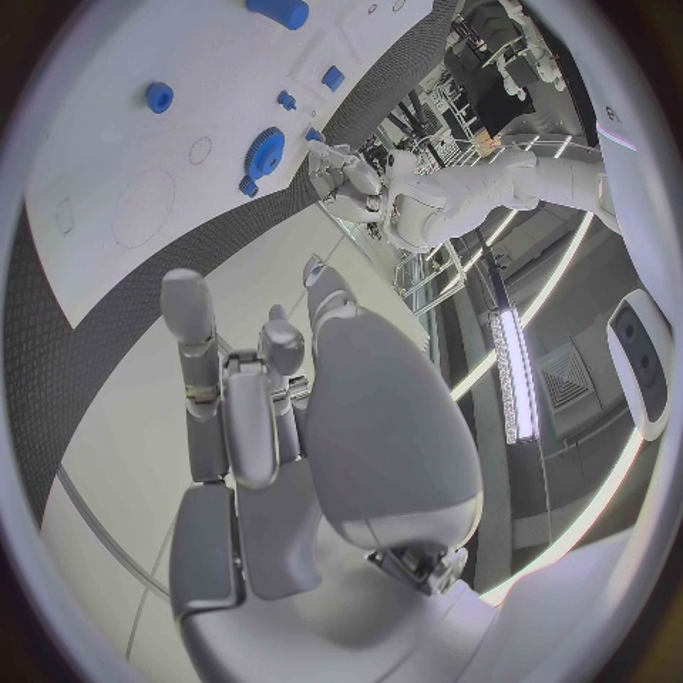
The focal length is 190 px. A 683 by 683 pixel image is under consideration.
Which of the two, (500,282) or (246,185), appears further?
(500,282)

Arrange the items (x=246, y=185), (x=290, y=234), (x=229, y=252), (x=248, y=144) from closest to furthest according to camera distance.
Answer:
1. (x=248, y=144)
2. (x=246, y=185)
3. (x=229, y=252)
4. (x=290, y=234)

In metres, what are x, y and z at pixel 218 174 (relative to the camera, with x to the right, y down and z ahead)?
(-0.132, -0.151, 0.162)

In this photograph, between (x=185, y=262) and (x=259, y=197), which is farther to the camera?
(x=259, y=197)

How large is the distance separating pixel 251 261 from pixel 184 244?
926 millimetres

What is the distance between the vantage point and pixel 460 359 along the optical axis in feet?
9.173

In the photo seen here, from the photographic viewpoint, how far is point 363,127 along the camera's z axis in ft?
1.388

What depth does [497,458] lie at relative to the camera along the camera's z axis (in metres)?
1.825

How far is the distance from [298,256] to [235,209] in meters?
0.979

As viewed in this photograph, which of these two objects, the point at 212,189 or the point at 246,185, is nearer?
the point at 212,189

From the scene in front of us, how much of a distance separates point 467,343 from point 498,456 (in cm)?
150.4

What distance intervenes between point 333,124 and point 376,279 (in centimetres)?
128.5

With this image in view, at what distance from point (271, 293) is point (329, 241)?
53.9cm

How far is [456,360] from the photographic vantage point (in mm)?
2857

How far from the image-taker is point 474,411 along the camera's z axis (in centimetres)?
246.6

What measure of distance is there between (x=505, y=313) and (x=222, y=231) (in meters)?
0.869

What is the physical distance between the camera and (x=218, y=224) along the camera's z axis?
24.6cm

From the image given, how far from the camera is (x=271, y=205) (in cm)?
38.5

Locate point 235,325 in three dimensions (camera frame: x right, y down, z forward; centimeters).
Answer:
(-55.0, -7.4, 97.9)

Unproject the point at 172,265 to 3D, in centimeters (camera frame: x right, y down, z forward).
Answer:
(-22.1, -8.3, 19.9)

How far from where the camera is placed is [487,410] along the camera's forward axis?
89.28 inches

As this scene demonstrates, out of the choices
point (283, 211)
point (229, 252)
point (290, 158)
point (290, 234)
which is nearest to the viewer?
point (290, 158)

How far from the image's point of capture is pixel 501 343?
0.546 meters
